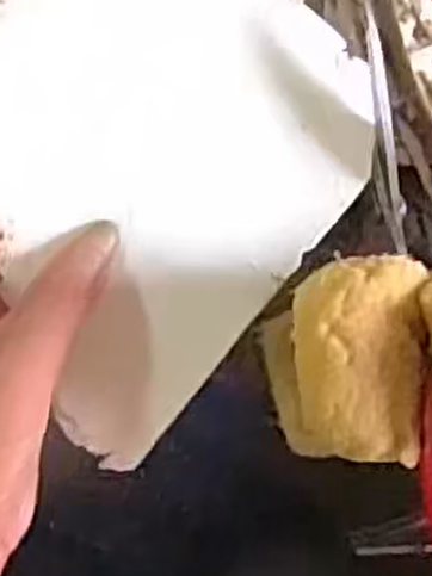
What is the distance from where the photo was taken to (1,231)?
332 mm

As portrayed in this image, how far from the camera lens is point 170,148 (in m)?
0.33

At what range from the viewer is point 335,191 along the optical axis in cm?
33.1

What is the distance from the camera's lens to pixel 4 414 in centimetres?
30.8

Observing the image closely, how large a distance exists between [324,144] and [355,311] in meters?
0.08

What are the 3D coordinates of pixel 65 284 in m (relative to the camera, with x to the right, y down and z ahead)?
(-0.048, -0.002, 0.320)

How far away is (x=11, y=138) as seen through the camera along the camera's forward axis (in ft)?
1.08

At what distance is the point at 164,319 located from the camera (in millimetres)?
336

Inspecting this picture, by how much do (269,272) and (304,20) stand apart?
0.299ft

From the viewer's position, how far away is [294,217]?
13.03 inches

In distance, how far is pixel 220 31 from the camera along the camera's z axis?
331mm

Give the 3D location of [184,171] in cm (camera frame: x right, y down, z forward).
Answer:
(-1.1, -4.0, 33.3)

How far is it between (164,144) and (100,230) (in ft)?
0.12

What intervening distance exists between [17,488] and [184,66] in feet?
0.48

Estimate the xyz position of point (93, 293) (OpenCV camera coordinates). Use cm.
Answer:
(-3.9, 0.1, 32.2)

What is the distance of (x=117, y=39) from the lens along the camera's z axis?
0.33 meters
